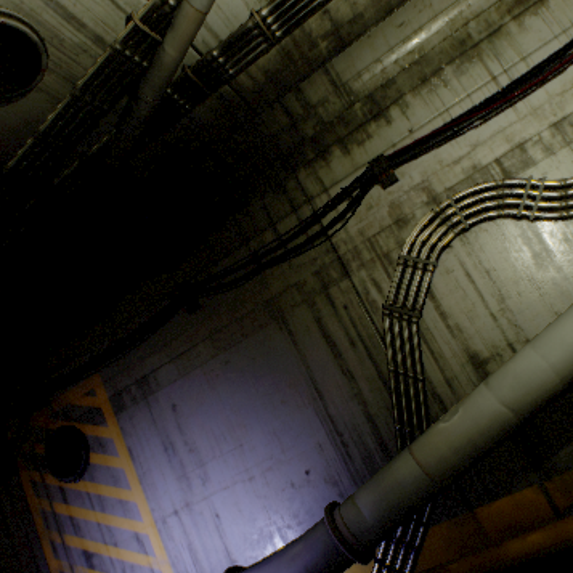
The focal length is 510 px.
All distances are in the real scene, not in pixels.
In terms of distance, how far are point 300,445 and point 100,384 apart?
3232 mm

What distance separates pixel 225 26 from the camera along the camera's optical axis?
5228 mm

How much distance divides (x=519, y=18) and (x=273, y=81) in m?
2.78

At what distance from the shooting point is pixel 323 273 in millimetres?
6372

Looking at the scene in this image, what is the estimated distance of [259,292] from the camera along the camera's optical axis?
6.67 m

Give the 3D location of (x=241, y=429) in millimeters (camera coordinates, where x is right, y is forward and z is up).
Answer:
(-581, 6462, -1858)

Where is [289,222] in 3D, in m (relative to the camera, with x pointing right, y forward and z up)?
(0.04, 6.66, 0.79)

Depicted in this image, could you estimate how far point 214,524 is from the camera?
21.0ft

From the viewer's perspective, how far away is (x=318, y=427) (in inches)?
239

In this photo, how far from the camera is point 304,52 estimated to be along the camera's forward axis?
6007mm

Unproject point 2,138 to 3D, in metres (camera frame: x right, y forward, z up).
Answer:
(-2.78, 5.17, 1.42)

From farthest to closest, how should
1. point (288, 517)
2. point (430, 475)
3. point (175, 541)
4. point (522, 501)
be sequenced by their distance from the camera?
point (175, 541)
point (288, 517)
point (522, 501)
point (430, 475)

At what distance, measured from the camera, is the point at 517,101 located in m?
5.78

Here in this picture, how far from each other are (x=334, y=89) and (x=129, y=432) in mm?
5325

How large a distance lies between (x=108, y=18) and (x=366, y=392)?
14.7 feet

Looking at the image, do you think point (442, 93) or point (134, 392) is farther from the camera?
point (134, 392)

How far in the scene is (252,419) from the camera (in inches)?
253

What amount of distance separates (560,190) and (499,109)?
1.15 meters

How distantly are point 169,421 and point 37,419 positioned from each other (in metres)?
2.45

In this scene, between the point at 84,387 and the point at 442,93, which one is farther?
the point at 84,387

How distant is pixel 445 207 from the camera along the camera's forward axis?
587cm

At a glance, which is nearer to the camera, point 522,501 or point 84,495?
point 522,501

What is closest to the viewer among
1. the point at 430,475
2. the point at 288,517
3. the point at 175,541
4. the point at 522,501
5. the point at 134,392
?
the point at 430,475
